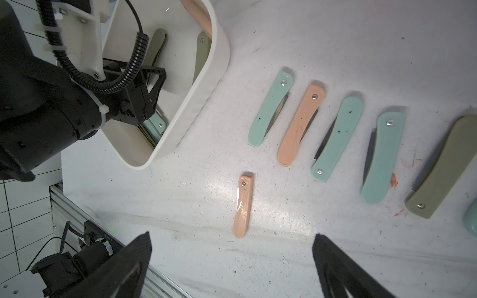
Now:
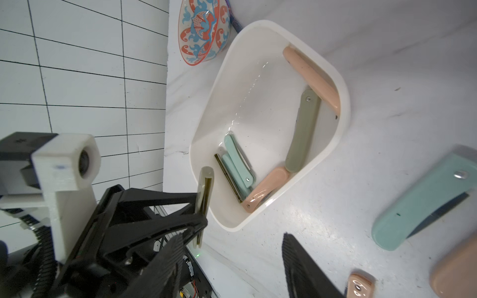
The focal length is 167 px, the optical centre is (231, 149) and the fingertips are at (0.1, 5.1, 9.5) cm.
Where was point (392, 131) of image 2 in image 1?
[254, 62]
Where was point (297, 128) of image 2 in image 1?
[195, 68]
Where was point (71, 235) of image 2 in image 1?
out of view
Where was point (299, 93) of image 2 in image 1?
[196, 37]
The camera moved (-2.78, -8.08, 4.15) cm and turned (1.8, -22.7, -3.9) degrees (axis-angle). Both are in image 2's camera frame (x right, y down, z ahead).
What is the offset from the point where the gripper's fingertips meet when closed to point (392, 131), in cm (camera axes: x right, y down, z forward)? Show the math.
In image 1: (254, 62)
Lens distortion: small, but non-square pixels can throw off triangulation
Estimated depth ~ 15.5 cm
Right of the camera ~ 15.0 cm
Down from the camera ~ -1.5 cm
Offset = (right, down, depth) - fingertips = (15.0, -1.5, 15.5) - (0.1, 5.1, 9.5) = (14.9, -6.6, 6.0) cm
Between the fingers? no
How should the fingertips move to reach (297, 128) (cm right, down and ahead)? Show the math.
In image 1: (195, 68)
Lens distortion: small, but non-square pixels can throw off triangulation
Estimated depth ~ 21.4 cm
Right of the camera ~ 8.4 cm
Down from the camera ~ -2.5 cm
Offset = (right, down, depth) - fingertips = (8.4, -2.5, 21.4) - (0.1, 5.1, 9.5) = (8.3, -7.6, 11.9) cm
Between the fingers? no
